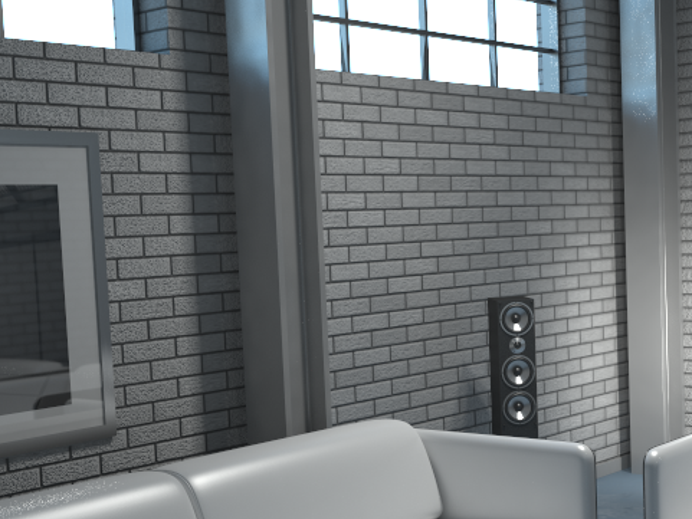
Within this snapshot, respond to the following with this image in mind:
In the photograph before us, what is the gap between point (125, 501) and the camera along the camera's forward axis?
342 centimetres

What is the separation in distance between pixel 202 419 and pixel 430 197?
1601mm

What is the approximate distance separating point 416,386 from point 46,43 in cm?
224

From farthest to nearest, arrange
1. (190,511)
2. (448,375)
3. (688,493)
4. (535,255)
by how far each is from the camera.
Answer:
(535,255) > (448,375) > (688,493) > (190,511)

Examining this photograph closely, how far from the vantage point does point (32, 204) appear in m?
4.07

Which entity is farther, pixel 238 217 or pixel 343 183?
pixel 343 183

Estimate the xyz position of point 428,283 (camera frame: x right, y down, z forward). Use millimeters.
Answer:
(361, 108, 5600)

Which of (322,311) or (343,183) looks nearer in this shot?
(322,311)

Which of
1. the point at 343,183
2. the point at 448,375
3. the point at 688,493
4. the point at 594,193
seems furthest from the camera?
the point at 594,193

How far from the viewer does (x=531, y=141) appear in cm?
622

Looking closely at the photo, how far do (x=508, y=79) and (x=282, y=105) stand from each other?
2.10 meters

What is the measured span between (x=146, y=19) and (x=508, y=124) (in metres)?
2.10

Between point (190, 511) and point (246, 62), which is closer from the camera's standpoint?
point (190, 511)

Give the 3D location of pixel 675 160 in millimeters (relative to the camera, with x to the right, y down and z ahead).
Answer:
(1740, -523, 6724)

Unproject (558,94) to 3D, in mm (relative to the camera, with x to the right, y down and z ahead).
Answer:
(1067, -825, 6415)

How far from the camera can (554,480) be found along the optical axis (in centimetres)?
403

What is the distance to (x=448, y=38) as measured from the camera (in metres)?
6.04

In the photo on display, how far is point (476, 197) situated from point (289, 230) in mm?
1481

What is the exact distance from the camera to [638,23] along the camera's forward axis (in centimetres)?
661

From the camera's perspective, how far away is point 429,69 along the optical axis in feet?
19.4

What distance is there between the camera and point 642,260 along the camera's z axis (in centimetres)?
664

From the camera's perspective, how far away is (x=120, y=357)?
4.33 m

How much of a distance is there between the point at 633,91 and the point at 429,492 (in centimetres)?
313
